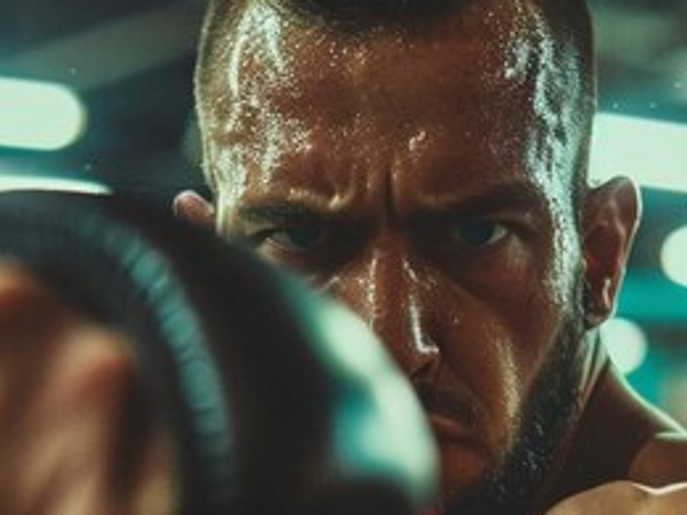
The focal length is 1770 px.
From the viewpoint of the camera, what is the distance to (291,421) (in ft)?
2.11

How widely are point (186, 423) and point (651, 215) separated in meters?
10.2

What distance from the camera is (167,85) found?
9.56m

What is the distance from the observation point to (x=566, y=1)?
5.49ft

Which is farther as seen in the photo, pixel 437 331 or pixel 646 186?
pixel 646 186

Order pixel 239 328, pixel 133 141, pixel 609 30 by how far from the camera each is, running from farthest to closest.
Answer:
pixel 133 141 > pixel 609 30 > pixel 239 328

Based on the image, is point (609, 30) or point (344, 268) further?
point (609, 30)

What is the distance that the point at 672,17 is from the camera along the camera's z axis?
300 inches

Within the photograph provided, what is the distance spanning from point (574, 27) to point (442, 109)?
0.75 feet

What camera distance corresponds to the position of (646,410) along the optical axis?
1701 millimetres

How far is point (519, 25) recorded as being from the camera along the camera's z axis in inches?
62.0

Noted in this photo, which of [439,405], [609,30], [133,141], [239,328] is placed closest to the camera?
[239,328]

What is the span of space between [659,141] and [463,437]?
630cm

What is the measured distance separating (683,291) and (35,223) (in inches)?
136

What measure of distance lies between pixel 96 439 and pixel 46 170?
824cm

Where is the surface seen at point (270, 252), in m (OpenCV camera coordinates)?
(-0.06, 0.00, 1.55)

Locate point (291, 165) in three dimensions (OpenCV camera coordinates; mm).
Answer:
(-45, -80, 1544)

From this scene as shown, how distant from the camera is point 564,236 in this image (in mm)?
1585

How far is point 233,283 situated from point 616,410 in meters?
1.07

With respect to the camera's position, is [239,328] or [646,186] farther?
[646,186]

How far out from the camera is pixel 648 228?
11.3 m

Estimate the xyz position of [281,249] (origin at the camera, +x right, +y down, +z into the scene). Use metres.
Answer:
(-0.05, -0.01, 1.55)

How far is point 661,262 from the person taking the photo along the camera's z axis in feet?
35.8
